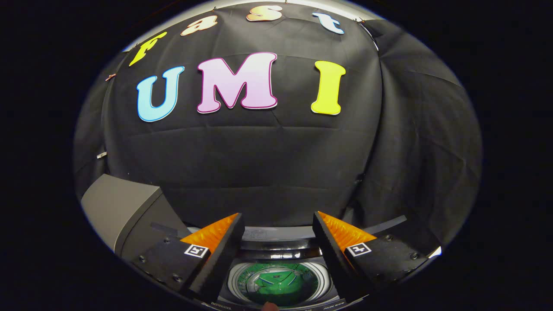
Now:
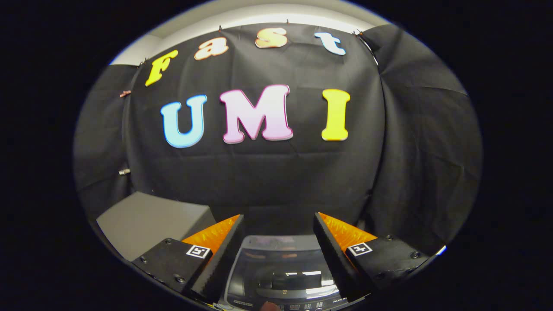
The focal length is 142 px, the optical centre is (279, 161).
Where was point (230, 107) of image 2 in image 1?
[208, 75]
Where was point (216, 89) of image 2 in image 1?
[196, 59]
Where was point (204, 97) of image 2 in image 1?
[182, 68]
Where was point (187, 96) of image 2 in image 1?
[164, 69]
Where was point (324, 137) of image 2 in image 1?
[313, 109]
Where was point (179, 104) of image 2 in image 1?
[155, 77]
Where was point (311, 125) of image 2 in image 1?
[299, 94]
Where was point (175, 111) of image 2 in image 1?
[150, 84]
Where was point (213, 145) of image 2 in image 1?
[186, 117]
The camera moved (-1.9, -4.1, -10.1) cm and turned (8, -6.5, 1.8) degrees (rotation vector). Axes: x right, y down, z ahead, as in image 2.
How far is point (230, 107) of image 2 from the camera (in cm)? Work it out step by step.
Same point in image 1: (208, 75)
Lens distortion: too large to triangulate
Depth ≈ 62.9 cm
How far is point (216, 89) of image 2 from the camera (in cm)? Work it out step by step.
Same point in image 1: (196, 59)
Lens distortion: too large to triangulate
Depth ≈ 59.6 cm
